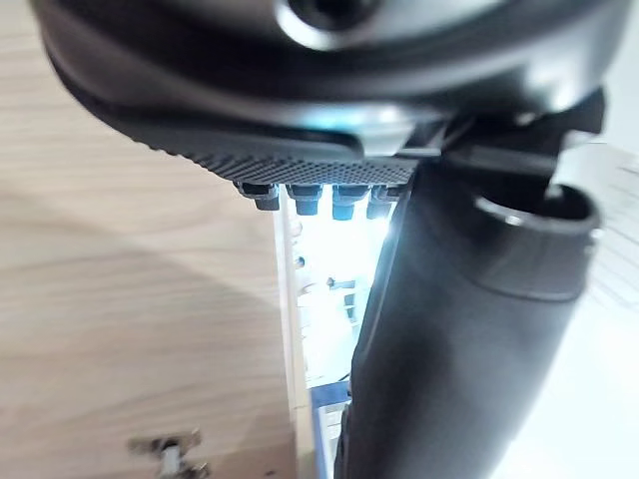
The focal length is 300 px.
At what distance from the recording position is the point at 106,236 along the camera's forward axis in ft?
0.61

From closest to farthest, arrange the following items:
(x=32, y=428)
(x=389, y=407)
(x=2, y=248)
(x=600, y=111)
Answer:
(x=600, y=111) < (x=389, y=407) < (x=2, y=248) < (x=32, y=428)

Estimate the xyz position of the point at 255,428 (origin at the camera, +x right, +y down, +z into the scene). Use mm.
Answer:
(-73, 164, 281)

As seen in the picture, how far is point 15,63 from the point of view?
0.14m

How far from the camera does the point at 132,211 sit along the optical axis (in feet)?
0.60

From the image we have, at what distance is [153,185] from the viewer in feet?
0.59

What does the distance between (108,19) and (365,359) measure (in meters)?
0.07

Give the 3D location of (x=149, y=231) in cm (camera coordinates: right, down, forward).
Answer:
(-11.8, -1.5, 19.1)

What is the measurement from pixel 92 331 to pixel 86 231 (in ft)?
0.25

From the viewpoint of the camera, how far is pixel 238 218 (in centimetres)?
19.9

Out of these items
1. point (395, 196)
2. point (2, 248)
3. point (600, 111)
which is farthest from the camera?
point (2, 248)

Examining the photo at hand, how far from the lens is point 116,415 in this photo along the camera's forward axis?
0.24 metres

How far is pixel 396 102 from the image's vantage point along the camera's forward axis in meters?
0.04

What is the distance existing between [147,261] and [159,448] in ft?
0.61

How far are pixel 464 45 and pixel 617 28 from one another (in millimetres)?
20

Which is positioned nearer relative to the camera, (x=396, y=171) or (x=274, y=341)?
(x=396, y=171)

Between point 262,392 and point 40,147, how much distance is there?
231 millimetres

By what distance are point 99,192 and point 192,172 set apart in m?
0.06

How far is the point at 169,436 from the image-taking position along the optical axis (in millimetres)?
264

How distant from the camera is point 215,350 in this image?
0.24m

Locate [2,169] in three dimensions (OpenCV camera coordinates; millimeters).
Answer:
(-184, -48, 161)

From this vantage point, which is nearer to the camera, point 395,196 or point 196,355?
point 395,196
